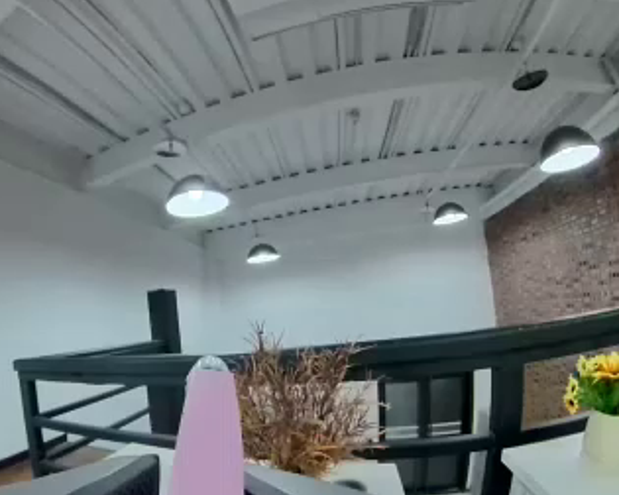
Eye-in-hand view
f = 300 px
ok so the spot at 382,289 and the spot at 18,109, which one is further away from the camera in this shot The spot at 382,289 is more distant.
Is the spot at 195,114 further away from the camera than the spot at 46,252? Yes
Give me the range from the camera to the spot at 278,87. About 10.3 ft.
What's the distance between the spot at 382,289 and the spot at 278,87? Roughly 13.5 ft.
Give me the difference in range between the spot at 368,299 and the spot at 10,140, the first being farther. My estimate is 12.6 ft.
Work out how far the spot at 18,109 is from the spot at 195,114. Roughly 6.3 ft in a straight line.
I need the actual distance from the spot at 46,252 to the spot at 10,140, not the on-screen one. Around 4.4 ft.
